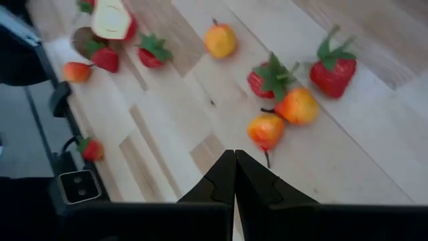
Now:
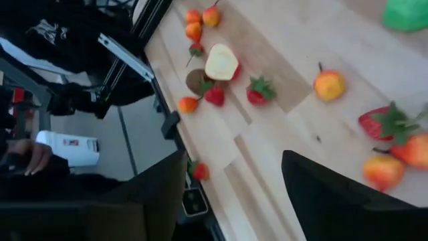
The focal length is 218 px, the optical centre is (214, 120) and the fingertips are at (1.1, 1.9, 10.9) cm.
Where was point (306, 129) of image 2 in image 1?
[202, 93]
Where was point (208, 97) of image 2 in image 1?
[96, 59]
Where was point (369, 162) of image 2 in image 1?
[253, 122]
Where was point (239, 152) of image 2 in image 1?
[134, 124]
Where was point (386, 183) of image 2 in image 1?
[267, 141]
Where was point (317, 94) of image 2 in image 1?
[209, 51]
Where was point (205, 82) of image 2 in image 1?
[96, 43]
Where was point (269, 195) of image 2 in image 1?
[165, 170]
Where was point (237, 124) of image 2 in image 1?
[133, 92]
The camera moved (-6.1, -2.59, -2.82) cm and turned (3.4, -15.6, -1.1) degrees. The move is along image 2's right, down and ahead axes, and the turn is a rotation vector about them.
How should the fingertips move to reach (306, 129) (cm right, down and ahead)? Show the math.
Match in image 1: (202, 93)
Lens distortion: small
With the camera's turn undone = (202, 93) rotated by (-3.4, 15.6, 1.1) degrees = (262, 106)
Parallax in x = 262 − 306 = -44 px
Pixels from centre = 262 − 214 = 48 px
Depth = (focal length × move right − pixels from centre × move ahead) ÷ parallax = (218 × (-6.1) − 48 × (-2.82)) ÷ (-44) = (-1329.8 − (-135.36)) ÷ (-44) = -1194.44 ÷ (-44) = 27.1 cm
Right of the camera = (x − centre x) × depth ÷ focal length = (306 − 214) × 27.1 ÷ 218 = 11.4 cm
Down from the camera = (y − centre y) × depth ÷ focal length = (129 − 120) × 27.1 ÷ 218 = 1.1 cm
From the fingertips = (right, down, depth) − fingertips = (11.4, 1.1, 27.1) − (1.1, 1.9, 10.9) = (10.3, -0.8, 16.2) cm
If I closed now, would that point be between the fingertips? no
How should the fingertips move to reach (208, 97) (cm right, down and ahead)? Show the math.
Match in image 1: (96, 59)
Lens distortion: small
With the camera's turn undone = (96, 59) rotated by (-3.4, 15.6, 1.1) degrees = (166, 77)
Parallax in x = 166 − 208 = -42 px
Pixels from centre = 166 − 214 = -48 px
Depth = (focal length × move right − pixels from centre × move ahead) ÷ parallax = (218 × (-6.1) − (-48) × (-2.82)) ÷ (-42) = (-1329.8 − 135.36) ÷ (-42) = -1465.16 ÷ (-42) = 34.9 cm
Right of the camera = (x − centre x) × depth ÷ focal length = (208 − 214) × 34.9 ÷ 218 = -1.0 cm
Down from the camera = (y − centre y) × depth ÷ focal length = (97 − 120) × 34.9 ÷ 218 = -3.7 cm
From the fingertips = (right, down, depth) − fingertips = (-1.0, -3.7, 34.9) − (1.1, 1.9, 10.9) = (-2.1, -5.6, 24.0) cm
If I closed now, would that point be between the fingertips? no
